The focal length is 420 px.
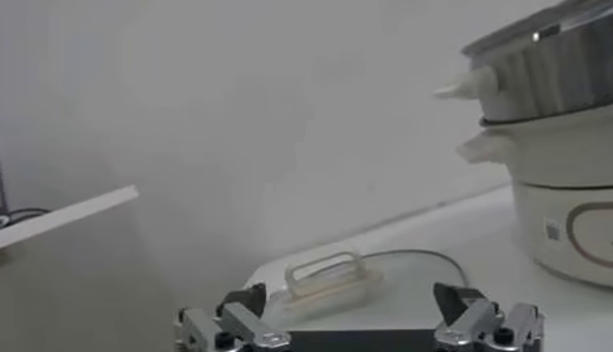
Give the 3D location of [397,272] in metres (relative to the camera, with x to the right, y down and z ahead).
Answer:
(0.113, 0.119, 0.513)

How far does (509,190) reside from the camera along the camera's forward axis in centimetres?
65.7

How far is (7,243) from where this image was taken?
17.22 inches

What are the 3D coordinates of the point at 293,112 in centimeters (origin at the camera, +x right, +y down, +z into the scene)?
(-2.1, -11.1, 74.3)

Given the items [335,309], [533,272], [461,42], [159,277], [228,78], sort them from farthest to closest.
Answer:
1. [159,277]
2. [228,78]
3. [461,42]
4. [335,309]
5. [533,272]

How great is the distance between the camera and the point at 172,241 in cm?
82.9

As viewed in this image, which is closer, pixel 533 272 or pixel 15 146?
pixel 533 272

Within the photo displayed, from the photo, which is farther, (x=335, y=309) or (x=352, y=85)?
(x=352, y=85)

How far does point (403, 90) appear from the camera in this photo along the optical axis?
27.63 inches

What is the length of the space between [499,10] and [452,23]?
7.4 centimetres

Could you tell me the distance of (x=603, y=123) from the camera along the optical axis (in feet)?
0.895

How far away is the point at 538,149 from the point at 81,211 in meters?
0.490

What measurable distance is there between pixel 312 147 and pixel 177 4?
34.2 centimetres

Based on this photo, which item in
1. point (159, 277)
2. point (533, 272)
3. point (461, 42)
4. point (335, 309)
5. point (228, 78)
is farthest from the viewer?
point (159, 277)

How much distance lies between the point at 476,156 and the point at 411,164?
346 millimetres

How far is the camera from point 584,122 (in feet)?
0.924

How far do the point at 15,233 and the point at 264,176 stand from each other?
0.399 m

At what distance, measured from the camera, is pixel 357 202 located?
74.8 cm

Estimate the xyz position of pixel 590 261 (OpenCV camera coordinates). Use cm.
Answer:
(22.0, 6.6, 30.9)

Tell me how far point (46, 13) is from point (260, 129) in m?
0.449

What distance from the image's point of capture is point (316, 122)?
73.8 cm

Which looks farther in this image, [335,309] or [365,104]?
[365,104]

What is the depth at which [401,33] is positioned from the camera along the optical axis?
0.689 metres
